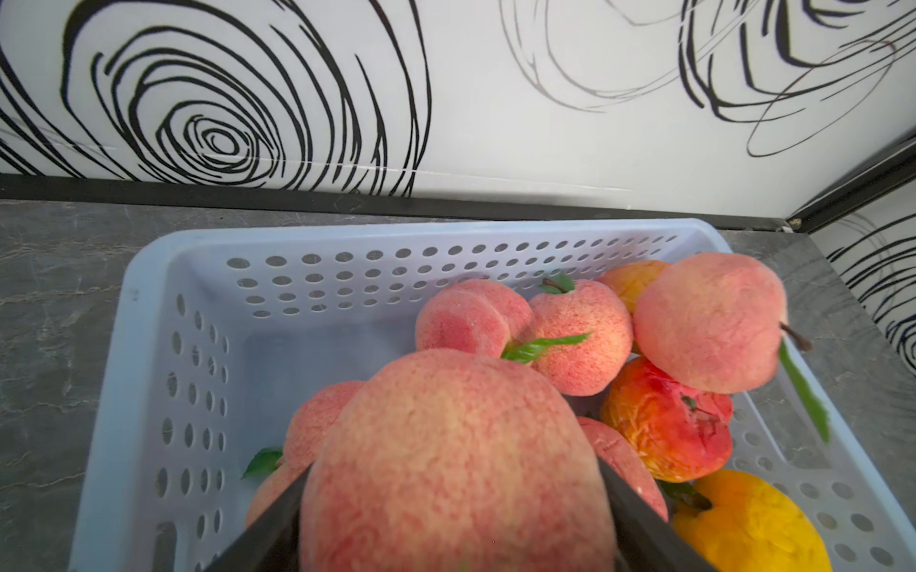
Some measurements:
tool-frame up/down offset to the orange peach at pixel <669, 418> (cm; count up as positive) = -5
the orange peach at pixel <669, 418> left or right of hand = right
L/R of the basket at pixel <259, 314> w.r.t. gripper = left
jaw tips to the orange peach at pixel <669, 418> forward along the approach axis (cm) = 7
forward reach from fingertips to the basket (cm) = 9
